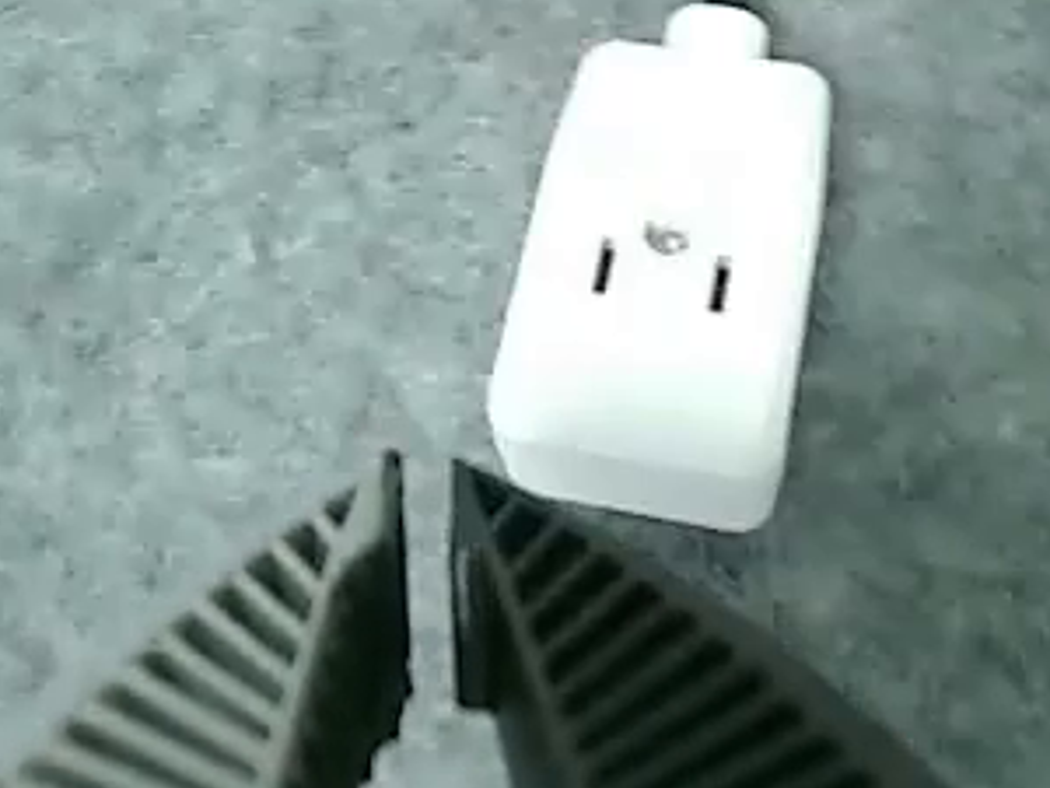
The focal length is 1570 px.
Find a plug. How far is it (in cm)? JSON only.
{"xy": [659, 306], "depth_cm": 15.7}
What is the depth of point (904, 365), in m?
0.176
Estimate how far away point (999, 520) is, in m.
0.169
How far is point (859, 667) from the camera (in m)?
0.165
